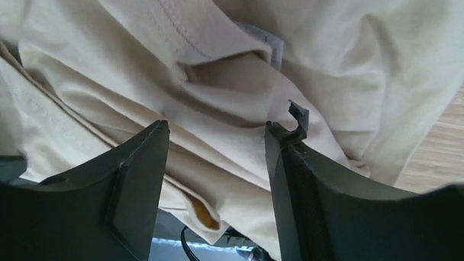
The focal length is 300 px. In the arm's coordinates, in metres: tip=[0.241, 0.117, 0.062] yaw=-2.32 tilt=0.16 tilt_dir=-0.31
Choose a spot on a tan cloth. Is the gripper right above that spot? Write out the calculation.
Tan cloth: pixel (124, 46)
Where the gripper would land: (215, 125)
Gap right in the image ≈ -0.043 m
Gap up in the image ≈ 0.036 m
Image right, in the arm's axes = (cos(yaw), sin(yaw)) = (cos(-2.32), sin(-2.32)) = (-0.681, -0.732)
Image up, in the arm's axes = (-sin(yaw), cos(yaw)) = (0.732, -0.681)
Move = gap right · image right + gap up · image up = -0.043 · (-0.681, -0.732) + 0.036 · (0.732, -0.681) = (0.056, 0.007) m
Target = tip + move = (0.241, 0.117) + (0.056, 0.007) = (0.297, 0.124) m
Length of the move = √(0.056² + 0.007²) = 0.056 m
Lined up (within 0.02 m)? 0.056 ≥ 0.02, so no
